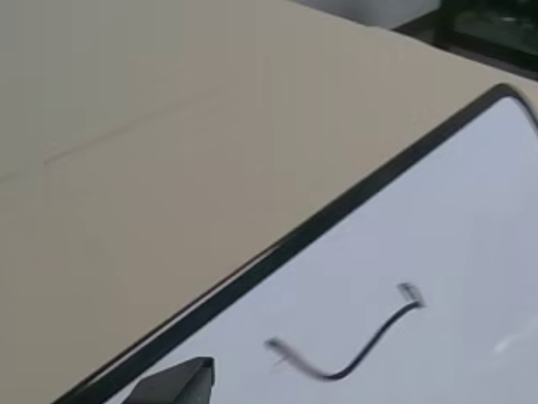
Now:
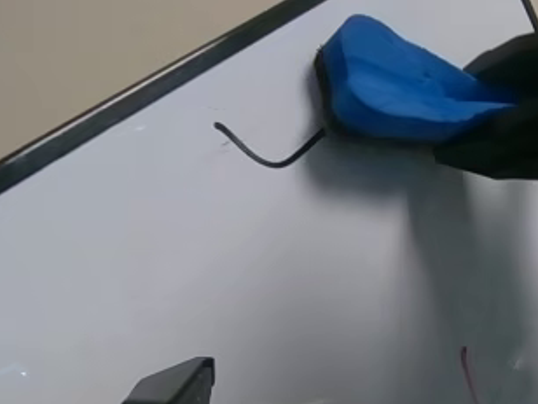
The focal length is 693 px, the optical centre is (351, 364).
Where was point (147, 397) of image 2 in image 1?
on the gripper
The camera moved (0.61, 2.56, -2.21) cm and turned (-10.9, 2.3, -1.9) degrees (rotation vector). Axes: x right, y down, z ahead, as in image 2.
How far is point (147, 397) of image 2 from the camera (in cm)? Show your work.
In image 1: it moves with the camera, so can't triangulate
Depth: about 10.3 cm
